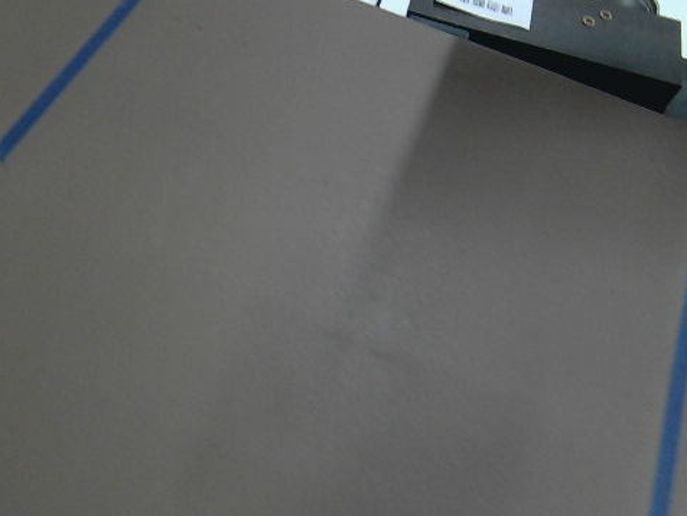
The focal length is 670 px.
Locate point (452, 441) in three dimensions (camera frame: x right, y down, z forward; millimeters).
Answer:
(55, 92, 330)

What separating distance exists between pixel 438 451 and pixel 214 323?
13.1 cm

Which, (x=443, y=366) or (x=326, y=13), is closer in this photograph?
(x=443, y=366)

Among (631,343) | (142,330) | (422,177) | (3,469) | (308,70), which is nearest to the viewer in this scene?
(3,469)

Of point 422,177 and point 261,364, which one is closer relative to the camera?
point 261,364

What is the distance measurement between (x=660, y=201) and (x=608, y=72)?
15.4 cm

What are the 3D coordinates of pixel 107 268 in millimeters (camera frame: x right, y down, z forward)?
(-124, 5, 352)

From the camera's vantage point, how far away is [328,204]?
1.280ft

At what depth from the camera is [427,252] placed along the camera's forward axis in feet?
1.259

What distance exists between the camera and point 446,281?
1.233ft

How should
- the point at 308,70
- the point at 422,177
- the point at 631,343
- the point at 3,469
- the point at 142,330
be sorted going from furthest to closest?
the point at 308,70
the point at 422,177
the point at 631,343
the point at 142,330
the point at 3,469

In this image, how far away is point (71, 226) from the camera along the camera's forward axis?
0.361 meters

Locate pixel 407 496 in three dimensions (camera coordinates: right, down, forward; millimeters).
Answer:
(31, 114, 314)

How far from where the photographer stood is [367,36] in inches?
18.21

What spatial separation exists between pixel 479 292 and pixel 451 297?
1.7 centimetres

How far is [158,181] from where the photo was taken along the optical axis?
1.254ft

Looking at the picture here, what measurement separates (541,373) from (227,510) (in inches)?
6.96

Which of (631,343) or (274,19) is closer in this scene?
(631,343)

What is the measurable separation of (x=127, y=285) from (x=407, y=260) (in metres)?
0.153

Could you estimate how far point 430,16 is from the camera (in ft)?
1.755

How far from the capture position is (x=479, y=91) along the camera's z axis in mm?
451

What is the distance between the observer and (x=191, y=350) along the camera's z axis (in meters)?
0.335
